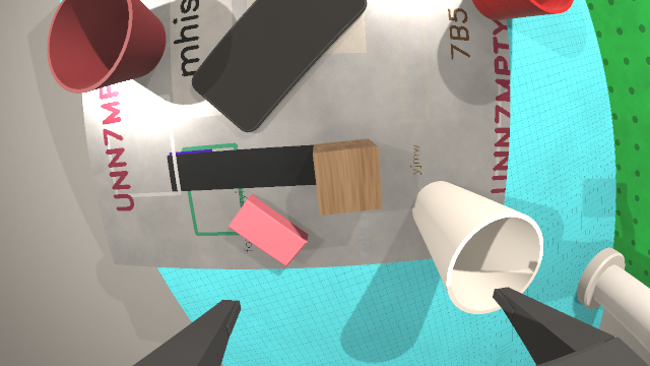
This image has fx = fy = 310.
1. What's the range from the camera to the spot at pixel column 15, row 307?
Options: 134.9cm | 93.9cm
134.9cm
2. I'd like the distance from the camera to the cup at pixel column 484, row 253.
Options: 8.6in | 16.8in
8.6in
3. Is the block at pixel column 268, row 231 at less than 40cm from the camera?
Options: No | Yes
Yes
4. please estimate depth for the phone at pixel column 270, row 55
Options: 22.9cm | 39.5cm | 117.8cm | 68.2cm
22.9cm
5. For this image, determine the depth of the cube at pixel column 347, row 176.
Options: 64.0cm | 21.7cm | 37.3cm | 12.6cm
21.7cm
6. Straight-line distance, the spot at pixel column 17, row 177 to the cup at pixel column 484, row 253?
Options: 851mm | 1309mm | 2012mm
2012mm
